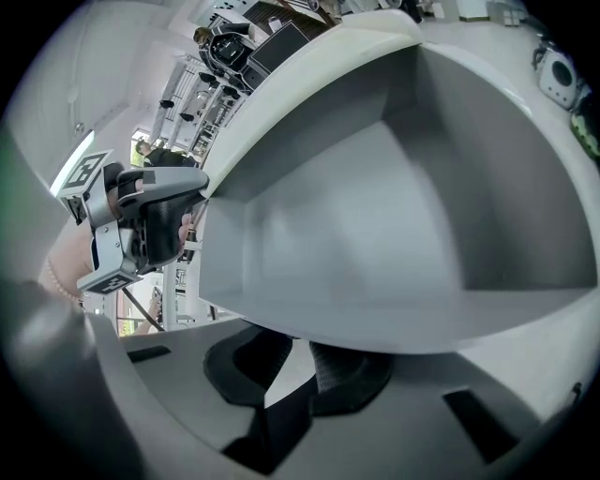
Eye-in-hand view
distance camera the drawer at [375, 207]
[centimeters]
9.4 centimeters
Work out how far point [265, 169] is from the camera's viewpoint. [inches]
5.7 inches
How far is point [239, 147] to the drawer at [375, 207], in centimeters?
12.2 centimeters
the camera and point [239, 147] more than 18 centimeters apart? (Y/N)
N
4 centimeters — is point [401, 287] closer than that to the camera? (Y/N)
N
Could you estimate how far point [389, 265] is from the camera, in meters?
0.083 meters
